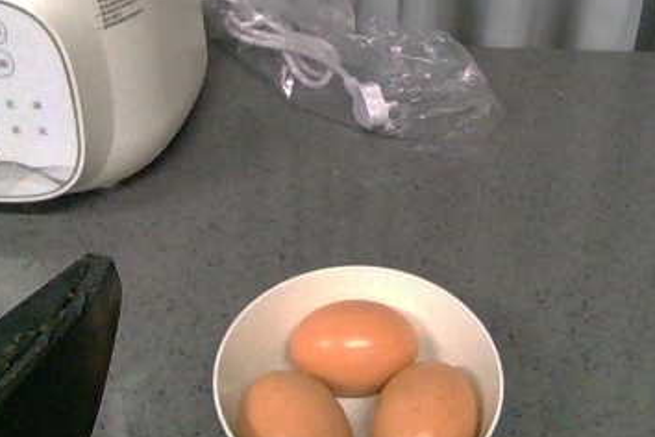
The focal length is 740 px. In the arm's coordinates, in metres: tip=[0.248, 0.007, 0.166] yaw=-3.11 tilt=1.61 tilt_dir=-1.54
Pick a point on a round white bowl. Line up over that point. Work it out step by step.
Round white bowl: at (465, 336)
Where the gripper would land: below the picture
Gap right in the picture ~ 0.040 m
Gap up in the picture ~ 0.163 m
Picture right, in the arm's axes = (cos(yaw), sin(yaw)) = (cos(-3.11), sin(-3.11)) = (-1.000, -0.032)
Picture up, in the arm's axes = (-sin(yaw), cos(yaw)) = (0.032, -1.000)
Move = gap right * picture right + gap up * picture up = 0.040 * (-1.000, -0.032) + 0.163 * (0.032, -1.000) = (-0.035, -0.164) m
Goal = tip + move = (0.248, 0.007) + (-0.035, -0.164) = (0.213, -0.157) m
Distance to move = sqrt((-0.035)**2 + (-0.164)**2) = 0.168 m
Lined up to begin with (within 0.02 m)? 0.168 >= 0.02, so no
